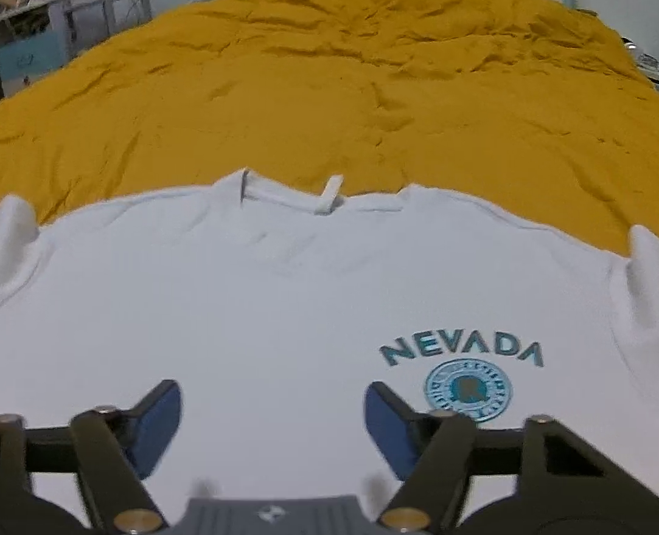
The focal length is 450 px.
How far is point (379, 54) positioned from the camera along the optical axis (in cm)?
90.0

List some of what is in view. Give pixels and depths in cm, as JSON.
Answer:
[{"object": "mustard-yellow bedspread", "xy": [400, 74], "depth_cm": 71.7}, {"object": "white sweatshirt", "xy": [217, 311], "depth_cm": 28.0}]

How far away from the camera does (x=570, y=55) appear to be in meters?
1.03

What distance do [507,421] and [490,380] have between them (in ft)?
0.10

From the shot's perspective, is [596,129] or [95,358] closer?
[95,358]

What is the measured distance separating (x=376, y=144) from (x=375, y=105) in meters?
0.15

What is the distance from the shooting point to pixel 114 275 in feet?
1.01

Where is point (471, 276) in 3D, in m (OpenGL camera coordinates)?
(0.099, -0.006, -0.308)

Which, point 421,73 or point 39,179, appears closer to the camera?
point 39,179

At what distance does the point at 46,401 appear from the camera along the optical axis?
207 mm

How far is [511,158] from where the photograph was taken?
45.8 centimetres

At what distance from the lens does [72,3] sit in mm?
1397

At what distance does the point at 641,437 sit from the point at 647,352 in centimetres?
6.6

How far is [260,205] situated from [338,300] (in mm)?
140

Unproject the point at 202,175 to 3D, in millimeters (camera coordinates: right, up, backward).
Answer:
(-125, 93, -439)

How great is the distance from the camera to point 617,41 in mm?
1141

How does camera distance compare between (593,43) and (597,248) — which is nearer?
(597,248)

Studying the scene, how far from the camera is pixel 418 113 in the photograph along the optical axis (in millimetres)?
560
